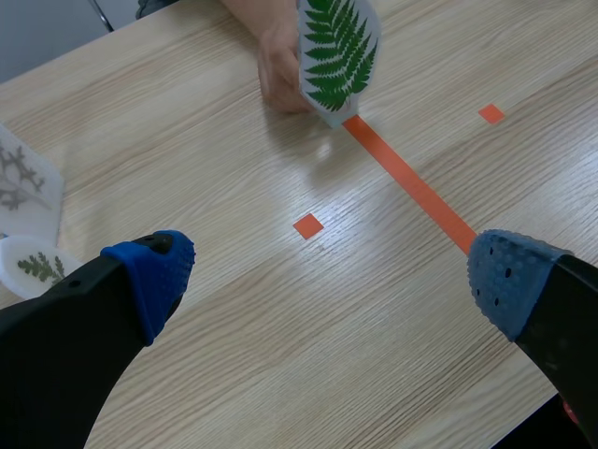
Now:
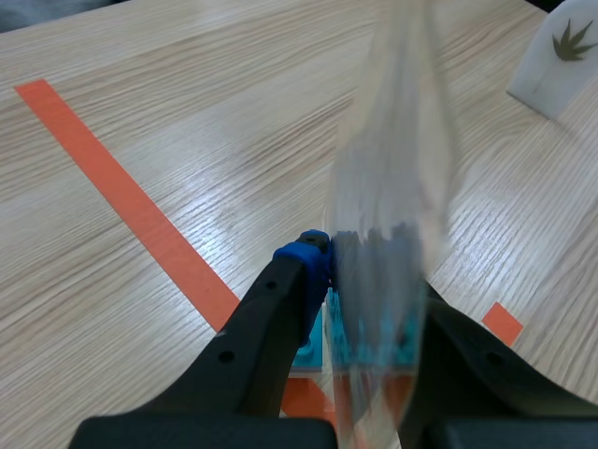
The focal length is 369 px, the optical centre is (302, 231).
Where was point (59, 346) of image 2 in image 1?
[254, 108]
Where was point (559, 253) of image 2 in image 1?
[555, 77]
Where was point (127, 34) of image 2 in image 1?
out of view
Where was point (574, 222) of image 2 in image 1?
[578, 58]
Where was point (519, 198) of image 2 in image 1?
[536, 45]
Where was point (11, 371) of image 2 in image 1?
[236, 115]
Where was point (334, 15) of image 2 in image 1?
out of view
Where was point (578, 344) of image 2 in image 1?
[545, 124]
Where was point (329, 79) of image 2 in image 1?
out of view
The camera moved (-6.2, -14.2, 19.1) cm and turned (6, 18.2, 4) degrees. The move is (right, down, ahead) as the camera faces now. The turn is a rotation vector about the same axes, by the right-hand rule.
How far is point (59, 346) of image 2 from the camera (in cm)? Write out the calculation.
Same point in image 1: (254, 108)
Lens distortion: small
With the camera's turn undone = (254, 108) rotated by (-6, -18.2, -4) degrees = (121, 148)
Disparity in y = 148 − 346 = -198 px
Pixels from centre = 148 − 231 = -83 px
Depth = (focal length × move down − pixels from centre × move ahead) ÷ disparity = (369 × (-14.2) − (-83) × 19.1) ÷ (-198) = (-5239.8 − (-1585.3)) ÷ (-198) = -3654.5 ÷ (-198) = 18.5 cm
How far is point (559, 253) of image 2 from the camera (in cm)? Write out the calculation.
Same point in image 1: (555, 77)
Lens distortion: small
With the camera's turn undone = (555, 77) rotated by (-6, -18.2, -4) degrees = (396, 128)
Disparity in x = 396 − 559 = -163 px
Pixels from centre = 396 − 302 = 94 px
Depth = (focal length × move right − pixels from centre × move ahead) ÷ disparity = (369 × (-6.2) − 94 × 19.1) ÷ (-163) = (-2287.8 − 1795.4) ÷ (-163) = -4083.2 ÷ (-163) = 25.1 cm
